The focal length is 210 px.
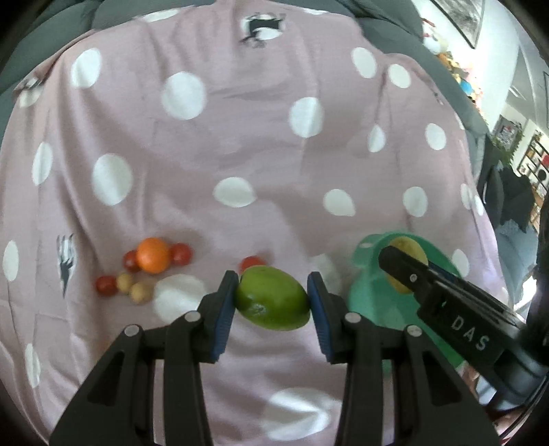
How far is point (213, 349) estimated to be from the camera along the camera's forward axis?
6.4cm

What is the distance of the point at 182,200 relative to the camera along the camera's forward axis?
0.28 metres

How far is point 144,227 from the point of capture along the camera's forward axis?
0.24 m

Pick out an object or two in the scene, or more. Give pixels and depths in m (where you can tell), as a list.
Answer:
- round orange citrus fruit [153,255]: 0.214 m
- smooth green oval fruit [270,298]: 0.097 m
- single small red tomato [252,263]
- round green plastic bowl [364,295]: 0.185 m

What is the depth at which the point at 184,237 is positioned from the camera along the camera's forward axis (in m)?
0.27

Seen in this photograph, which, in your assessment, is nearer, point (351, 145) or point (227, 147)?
point (227, 147)

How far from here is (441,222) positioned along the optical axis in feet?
1.25

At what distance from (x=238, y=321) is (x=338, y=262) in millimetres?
160

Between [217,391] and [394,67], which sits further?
[394,67]

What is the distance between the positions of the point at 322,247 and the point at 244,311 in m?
0.21

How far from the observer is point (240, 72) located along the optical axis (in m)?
0.24

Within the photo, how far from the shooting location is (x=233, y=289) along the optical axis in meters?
0.10

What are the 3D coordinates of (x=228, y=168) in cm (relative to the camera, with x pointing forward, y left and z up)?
(32.3, 7.4, 9.0)

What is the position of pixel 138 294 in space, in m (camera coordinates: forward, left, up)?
(0.191, 0.153, -0.078)

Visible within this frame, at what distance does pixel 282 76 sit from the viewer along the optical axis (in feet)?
0.85

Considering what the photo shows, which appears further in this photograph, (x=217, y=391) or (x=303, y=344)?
(x=303, y=344)

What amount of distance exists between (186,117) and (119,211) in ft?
0.52

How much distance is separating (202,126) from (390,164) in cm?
39.5
